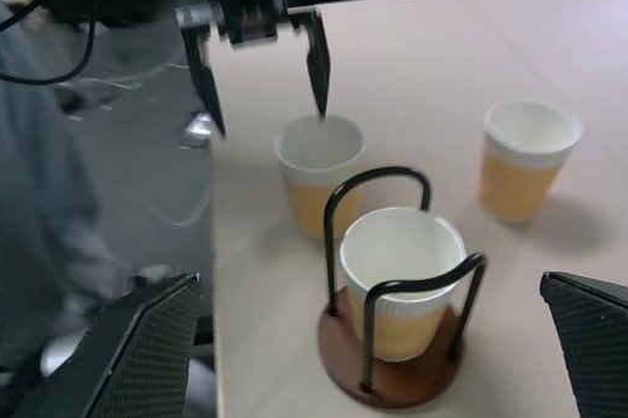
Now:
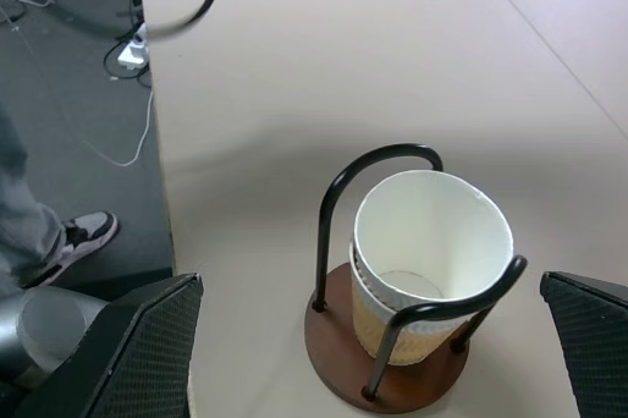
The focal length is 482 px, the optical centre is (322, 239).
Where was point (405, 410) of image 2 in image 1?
[400, 405]
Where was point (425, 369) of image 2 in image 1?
[421, 370]
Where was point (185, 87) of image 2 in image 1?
[234, 137]
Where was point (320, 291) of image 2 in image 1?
[331, 297]
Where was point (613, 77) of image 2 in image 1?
[624, 128]
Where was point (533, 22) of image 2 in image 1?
[548, 83]
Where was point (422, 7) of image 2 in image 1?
[445, 73]
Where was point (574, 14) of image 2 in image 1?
[588, 75]
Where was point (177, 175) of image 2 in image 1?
[221, 205]
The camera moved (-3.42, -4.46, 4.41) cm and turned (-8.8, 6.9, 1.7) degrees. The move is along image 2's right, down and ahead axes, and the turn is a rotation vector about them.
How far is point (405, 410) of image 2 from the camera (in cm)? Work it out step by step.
Match in image 1: (400, 405)
Lens distortion: small
Corrected for the turn = (400, 405) rotated by (8.8, -6.9, -1.7) degrees = (343, 323)
Disparity in y = 323 - 410 = -87 px
Pixels from centre = 323 - 239 = 84 px
Depth = (focal length * move down - pixels from centre * move ahead) / disparity = (482 * (-4.46) - 84 * 4.41) / (-87) = (-2149.72 - 370.44) / (-87) = -2520.16 / (-87) = 29.0 cm
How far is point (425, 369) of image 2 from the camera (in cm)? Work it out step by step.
Match in image 1: (421, 370)
Lens distortion: small
Corrected for the turn = (421, 370) rotated by (8.8, -6.9, -1.7) degrees = (362, 290)
Disparity in y = 290 - 369 = -79 px
Pixels from centre = 290 - 239 = 51 px
Depth = (focal length * move down - pixels from centre * move ahead) / disparity = (482 * (-4.46) - 51 * 4.41) / (-79) = (-2149.72 - 224.91) / (-79) = -2374.63 / (-79) = 30.1 cm
